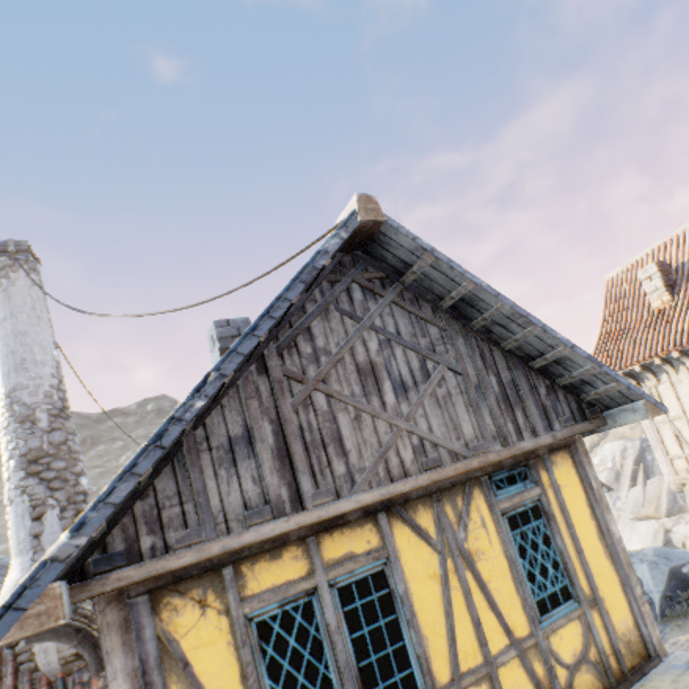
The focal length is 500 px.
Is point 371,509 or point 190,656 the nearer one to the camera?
point 190,656

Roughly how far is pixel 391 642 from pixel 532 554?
204 centimetres

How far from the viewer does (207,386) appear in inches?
158

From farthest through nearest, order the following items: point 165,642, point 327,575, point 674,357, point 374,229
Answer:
point 674,357 > point 374,229 > point 327,575 > point 165,642

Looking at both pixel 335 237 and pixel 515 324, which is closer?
pixel 335 237

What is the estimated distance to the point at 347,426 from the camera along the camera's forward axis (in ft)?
16.6

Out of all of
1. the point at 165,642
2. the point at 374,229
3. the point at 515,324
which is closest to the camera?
the point at 165,642

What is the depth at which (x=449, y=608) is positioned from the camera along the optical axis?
16.3ft

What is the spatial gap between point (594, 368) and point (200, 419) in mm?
4580

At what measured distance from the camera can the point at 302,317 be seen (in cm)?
535

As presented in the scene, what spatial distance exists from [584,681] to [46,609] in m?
5.42

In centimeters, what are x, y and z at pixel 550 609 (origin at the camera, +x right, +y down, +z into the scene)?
(236, 305, 543)

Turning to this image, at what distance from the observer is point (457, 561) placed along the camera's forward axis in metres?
5.20

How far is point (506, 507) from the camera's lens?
5688 millimetres

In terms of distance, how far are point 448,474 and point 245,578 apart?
224 centimetres

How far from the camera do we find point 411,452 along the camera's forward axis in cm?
524

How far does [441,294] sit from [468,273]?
1.57ft

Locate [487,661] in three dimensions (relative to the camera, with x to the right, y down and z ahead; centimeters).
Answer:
(147, 326, 490)

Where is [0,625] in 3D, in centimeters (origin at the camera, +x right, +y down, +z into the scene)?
(-197, 163, 302)

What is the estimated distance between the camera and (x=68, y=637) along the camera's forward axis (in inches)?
164

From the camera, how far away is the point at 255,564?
4.50 meters

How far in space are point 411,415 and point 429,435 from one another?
29 centimetres
